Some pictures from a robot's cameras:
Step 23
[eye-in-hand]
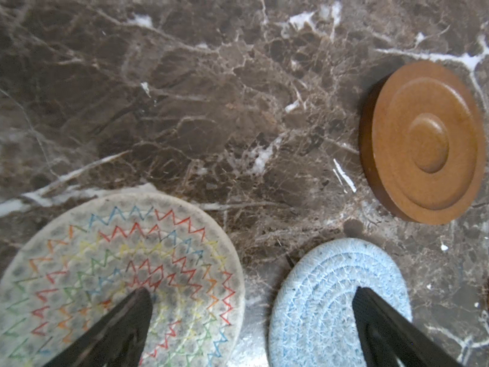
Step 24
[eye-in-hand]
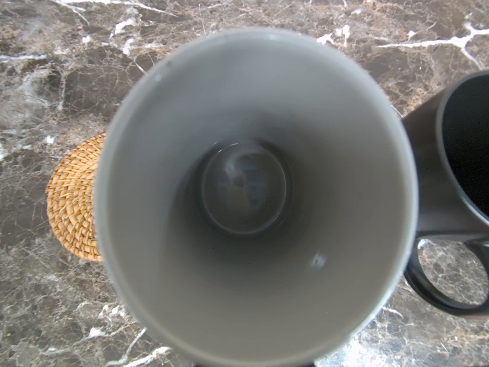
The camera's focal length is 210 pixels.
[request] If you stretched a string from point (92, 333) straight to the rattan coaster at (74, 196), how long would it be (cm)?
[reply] The distance is about 10.5 centimeters.
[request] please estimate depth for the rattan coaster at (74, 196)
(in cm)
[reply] It's 18.3 centimeters away.
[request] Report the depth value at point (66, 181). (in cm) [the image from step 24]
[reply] I'd say 18.5 centimeters.
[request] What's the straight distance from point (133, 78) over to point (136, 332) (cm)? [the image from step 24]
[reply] Roughly 21.7 centimeters.
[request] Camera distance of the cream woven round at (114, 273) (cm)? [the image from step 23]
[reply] Roughly 9.8 centimeters from the viewpoint.
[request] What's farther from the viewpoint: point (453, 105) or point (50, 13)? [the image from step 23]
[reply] The more distant is point (453, 105).
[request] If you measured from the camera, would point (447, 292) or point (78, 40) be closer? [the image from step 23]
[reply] The nearer one is point (78, 40).
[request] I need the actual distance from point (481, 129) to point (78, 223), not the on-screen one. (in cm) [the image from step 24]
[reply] That's roughly 30.3 centimeters.
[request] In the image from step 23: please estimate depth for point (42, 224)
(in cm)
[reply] The camera is 9.9 centimeters from point (42, 224).
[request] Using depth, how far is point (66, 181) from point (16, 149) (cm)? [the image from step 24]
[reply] Roughly 6.0 centimeters in a straight line.
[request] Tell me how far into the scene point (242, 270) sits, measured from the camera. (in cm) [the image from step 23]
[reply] That's 11.9 centimeters.
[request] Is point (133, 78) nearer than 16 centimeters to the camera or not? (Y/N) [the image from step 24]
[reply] N
